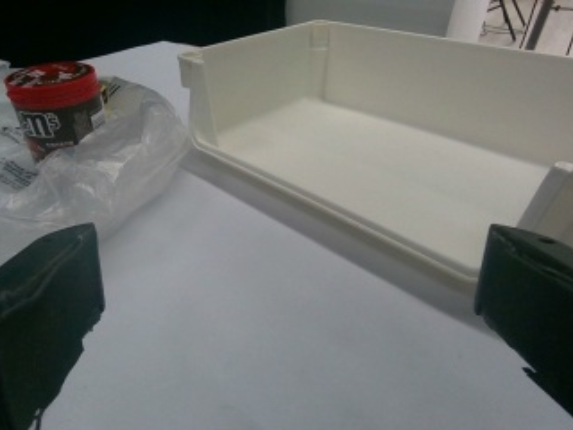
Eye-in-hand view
Depth of point column 448, row 49 from the viewer in cm?
=> That's 34.6 centimetres.
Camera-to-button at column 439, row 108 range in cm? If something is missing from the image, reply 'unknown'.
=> unknown
Can the camera see the tub right now?
=> Yep.
